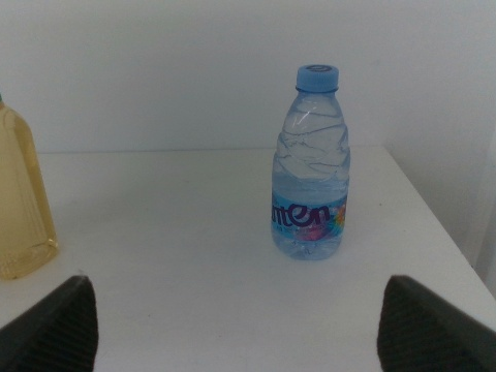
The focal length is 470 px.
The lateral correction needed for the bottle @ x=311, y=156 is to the right.
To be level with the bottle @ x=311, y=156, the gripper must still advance 9.9in.
